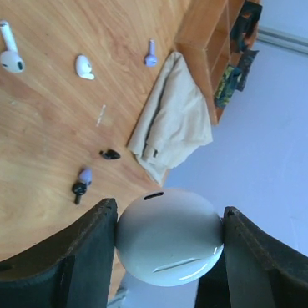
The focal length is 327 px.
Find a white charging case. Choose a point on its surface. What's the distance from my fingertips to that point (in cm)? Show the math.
Where the fingertips would meet: at (169, 212), depth ≈ 14.9 cm
White charging case: at (169, 237), depth ≈ 13.7 cm
Ahead = object depth − fingertip depth = 13.7 − 14.9 = -1.2 cm
Right of the fingertips ≈ 0.1 cm
Down from the fingertips ≈ 0.9 cm
Total distance = √(ahead² + right² + down²) = √((-1.2)² + 0.1² + 0.9²) = 1.5 cm
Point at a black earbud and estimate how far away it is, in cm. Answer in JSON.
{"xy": [109, 154], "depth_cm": 41.8}
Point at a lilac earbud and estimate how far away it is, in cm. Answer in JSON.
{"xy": [150, 52], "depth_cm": 41.8}
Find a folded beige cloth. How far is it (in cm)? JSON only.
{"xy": [169, 123], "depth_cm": 51.4}
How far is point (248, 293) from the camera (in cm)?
9.7
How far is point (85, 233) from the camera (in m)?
0.105
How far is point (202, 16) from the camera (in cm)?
47.9
